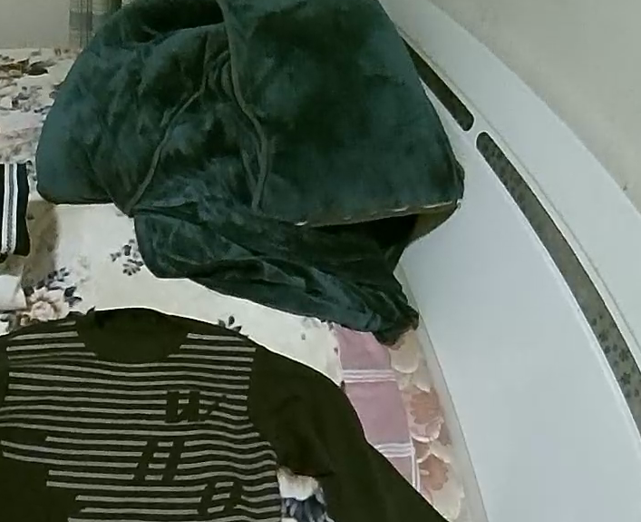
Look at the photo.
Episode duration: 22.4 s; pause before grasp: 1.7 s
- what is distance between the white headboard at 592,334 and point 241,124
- 30.4 in
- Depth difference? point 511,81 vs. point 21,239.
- 7.4 in
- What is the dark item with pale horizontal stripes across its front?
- A long-sleeved top
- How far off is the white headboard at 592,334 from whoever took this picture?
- 28.8 in
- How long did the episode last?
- 22.4 s
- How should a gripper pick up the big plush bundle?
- Pinch a thick fold and lift slowly
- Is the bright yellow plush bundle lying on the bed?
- The plush bundle is on the bed, but it is dark green, not bright yellow.
